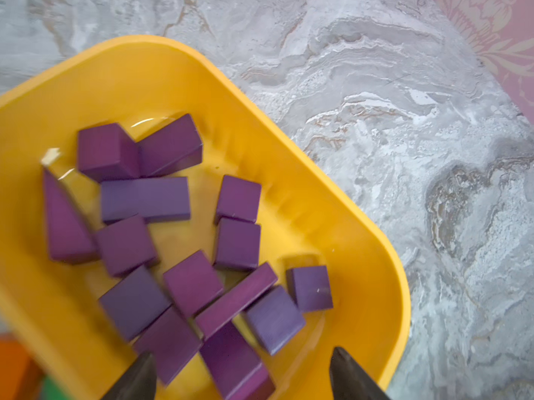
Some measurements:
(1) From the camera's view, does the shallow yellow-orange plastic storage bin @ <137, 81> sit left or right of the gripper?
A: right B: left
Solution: B
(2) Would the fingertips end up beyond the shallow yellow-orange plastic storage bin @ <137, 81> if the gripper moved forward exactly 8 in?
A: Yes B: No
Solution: A
